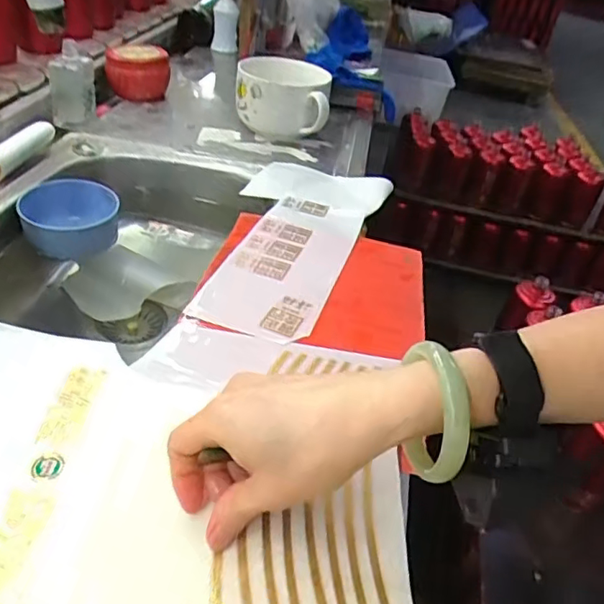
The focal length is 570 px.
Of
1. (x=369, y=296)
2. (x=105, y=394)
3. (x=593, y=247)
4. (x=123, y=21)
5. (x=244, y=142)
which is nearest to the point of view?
(x=105, y=394)

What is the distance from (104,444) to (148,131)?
2.100 feet

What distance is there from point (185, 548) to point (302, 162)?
61.5cm

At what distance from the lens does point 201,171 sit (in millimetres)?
783

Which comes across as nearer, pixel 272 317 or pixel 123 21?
pixel 272 317

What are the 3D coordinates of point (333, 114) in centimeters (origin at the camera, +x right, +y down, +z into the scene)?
(5.4, -31.7, 97.0)

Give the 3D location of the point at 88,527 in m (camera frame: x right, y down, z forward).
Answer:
(-0.126, 0.132, 0.337)

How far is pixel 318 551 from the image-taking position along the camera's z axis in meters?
0.332

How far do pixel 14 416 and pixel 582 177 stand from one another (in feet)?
5.847

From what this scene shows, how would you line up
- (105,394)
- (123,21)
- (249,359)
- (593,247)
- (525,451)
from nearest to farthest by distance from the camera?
(525,451)
(105,394)
(249,359)
(123,21)
(593,247)

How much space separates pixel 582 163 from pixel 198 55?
4.263 ft

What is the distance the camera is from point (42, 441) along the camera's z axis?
37.4cm

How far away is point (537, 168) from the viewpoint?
1.770m

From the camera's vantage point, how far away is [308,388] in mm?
304

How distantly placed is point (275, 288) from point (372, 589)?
298mm

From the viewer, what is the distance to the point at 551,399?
0.323 metres

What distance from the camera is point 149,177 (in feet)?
2.593

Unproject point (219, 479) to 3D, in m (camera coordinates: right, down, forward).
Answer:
(-0.050, 0.107, 0.345)

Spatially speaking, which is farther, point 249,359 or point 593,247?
point 593,247

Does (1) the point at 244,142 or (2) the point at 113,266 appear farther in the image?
(1) the point at 244,142

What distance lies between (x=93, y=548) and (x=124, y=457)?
0.065 m

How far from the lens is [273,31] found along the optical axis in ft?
4.369

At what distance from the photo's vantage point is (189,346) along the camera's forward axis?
0.466 metres
